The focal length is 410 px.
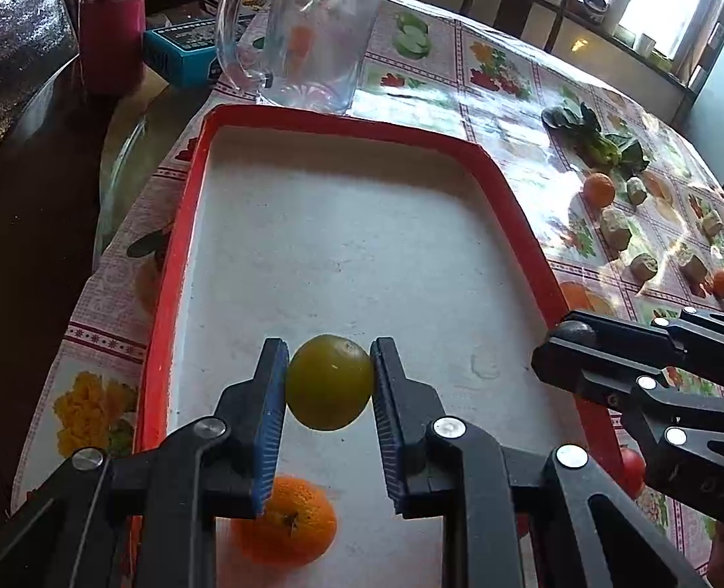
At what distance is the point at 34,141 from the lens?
25.4cm

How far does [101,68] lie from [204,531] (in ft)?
1.31

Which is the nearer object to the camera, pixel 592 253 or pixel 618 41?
pixel 592 253

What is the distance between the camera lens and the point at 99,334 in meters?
0.16

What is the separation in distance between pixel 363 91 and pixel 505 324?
0.26m

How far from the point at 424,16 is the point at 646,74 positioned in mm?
1650

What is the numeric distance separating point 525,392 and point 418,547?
101 millimetres

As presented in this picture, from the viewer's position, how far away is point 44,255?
200mm

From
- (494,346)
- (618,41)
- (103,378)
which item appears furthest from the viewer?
(618,41)

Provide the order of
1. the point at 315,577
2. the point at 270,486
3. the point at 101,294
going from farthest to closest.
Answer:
the point at 101,294 → the point at 315,577 → the point at 270,486

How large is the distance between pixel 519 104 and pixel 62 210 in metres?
0.48

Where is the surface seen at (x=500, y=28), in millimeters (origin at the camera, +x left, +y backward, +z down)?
(-540, -1219, -959)

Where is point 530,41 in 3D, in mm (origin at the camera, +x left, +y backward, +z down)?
(-688, -1276, -954)

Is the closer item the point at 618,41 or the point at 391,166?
the point at 391,166

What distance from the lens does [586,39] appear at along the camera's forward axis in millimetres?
1281

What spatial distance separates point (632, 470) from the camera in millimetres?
162

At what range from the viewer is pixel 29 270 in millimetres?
191

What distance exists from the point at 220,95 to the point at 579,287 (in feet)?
1.06

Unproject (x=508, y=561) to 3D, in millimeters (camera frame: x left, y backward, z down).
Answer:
(-23, -50, 42)

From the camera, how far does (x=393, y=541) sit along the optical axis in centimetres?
14.4

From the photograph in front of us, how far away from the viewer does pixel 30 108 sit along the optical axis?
0.909 ft

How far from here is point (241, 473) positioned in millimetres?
75

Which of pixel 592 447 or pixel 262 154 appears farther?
pixel 262 154
